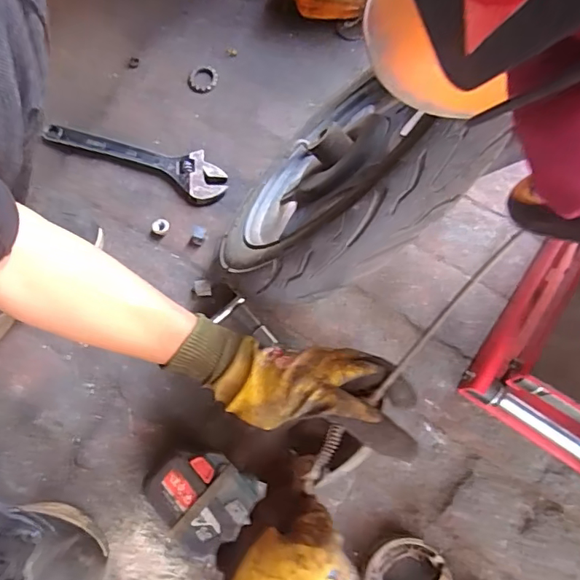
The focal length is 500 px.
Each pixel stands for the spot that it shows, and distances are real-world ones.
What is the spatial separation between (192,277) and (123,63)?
373 mm

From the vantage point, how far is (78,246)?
0.387 meters

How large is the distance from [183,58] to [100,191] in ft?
0.827

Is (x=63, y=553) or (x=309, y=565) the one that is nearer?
(x=309, y=565)

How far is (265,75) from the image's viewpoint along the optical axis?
77.2 centimetres

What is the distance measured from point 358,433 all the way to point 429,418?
286 mm

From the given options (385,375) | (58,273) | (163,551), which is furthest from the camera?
(163,551)

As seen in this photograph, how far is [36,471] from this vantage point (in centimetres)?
58.7

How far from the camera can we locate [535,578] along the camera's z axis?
62.5 cm

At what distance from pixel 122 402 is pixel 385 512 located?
0.361m

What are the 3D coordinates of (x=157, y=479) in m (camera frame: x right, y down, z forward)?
(-0.149, 0.210, 0.526)

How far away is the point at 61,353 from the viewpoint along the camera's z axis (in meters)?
0.631

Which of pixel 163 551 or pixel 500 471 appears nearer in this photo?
pixel 163 551

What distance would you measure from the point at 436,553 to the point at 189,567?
29.7cm

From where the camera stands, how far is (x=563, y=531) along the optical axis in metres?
0.644

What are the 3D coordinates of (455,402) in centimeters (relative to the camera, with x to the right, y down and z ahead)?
(20.6, 14.7, 66.9)

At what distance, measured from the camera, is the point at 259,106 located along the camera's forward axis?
758mm

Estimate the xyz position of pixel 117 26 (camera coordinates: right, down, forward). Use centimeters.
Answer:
(-28.6, -42.8, 79.7)

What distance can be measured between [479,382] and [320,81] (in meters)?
0.477

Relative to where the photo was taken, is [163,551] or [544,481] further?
[544,481]

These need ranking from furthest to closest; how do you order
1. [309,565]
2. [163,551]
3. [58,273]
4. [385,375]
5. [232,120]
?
[232,120] → [163,551] → [385,375] → [58,273] → [309,565]

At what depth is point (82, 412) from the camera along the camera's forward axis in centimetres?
60.9

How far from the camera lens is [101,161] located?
71.7cm
